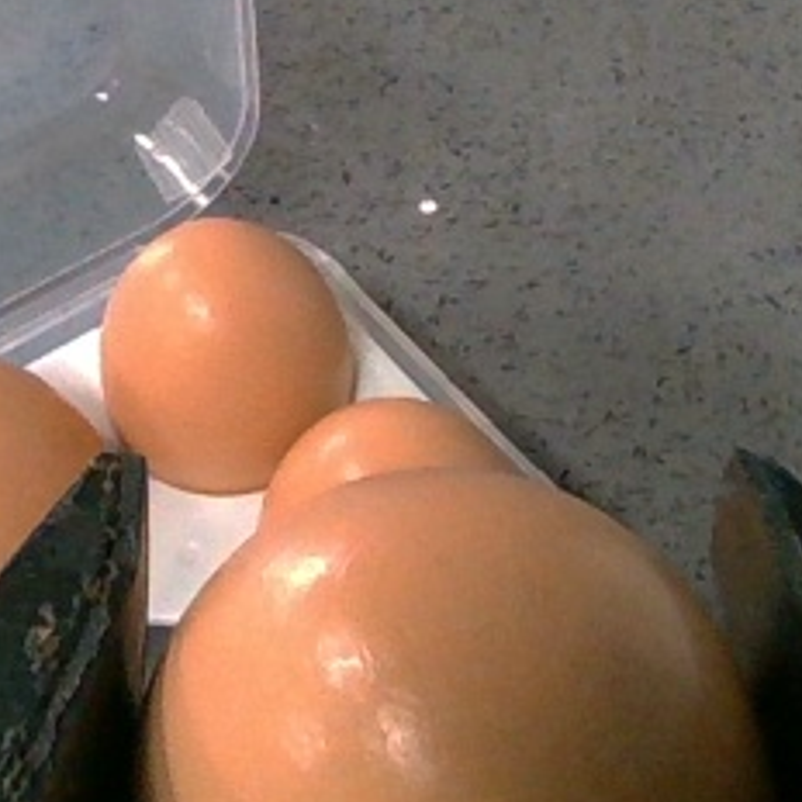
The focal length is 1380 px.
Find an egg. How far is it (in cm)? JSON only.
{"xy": [454, 769], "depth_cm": 7.2}
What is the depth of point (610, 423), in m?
0.264
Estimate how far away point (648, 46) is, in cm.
34.7
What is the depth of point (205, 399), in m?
0.220
